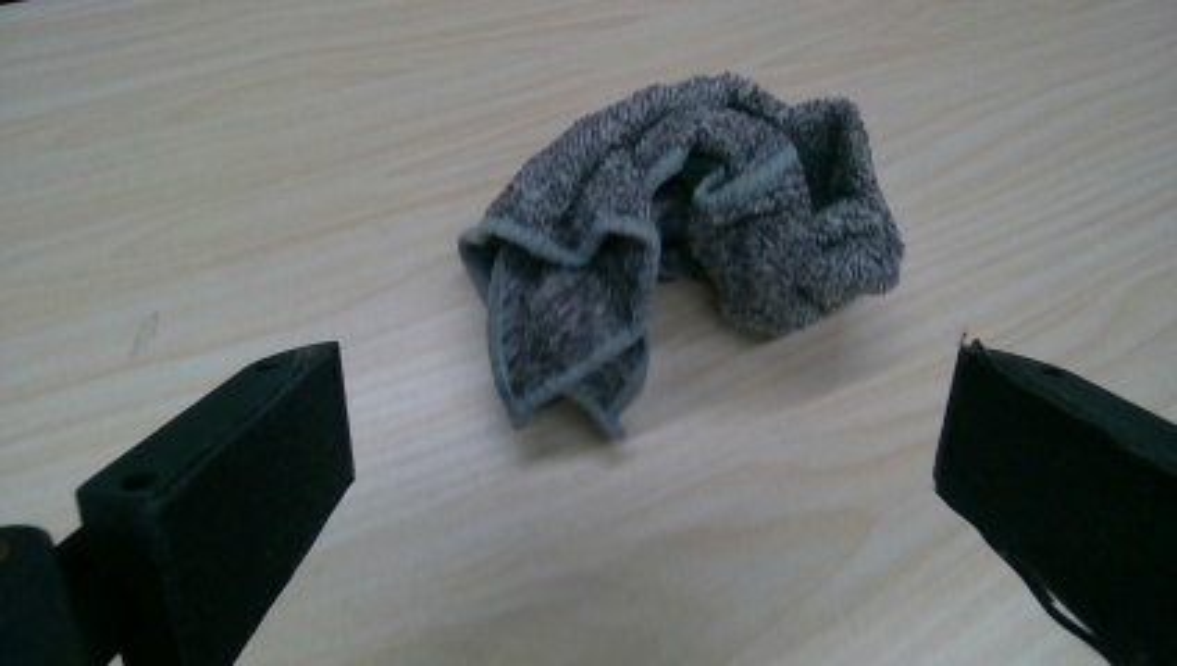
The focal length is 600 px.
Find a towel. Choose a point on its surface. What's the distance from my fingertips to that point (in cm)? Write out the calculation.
Where the fingertips would meet: at (643, 367), depth ≈ 11.2 cm
Towel: at (695, 231), depth ≈ 18.9 cm
Ahead = object depth - fingertip depth = 18.9 - 11.2 = 7.7 cm
Right of the fingertips ≈ 2.4 cm
Down from the fingertips ≈ -3.8 cm
Straight-line distance = sqrt(ahead^2 + right^2 + down^2) = sqrt(7.7^2 + 2.4^2 + (-3.8)^2) = 8.9 cm
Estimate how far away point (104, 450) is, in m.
0.177
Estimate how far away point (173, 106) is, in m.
0.255
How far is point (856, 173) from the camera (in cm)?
18.0
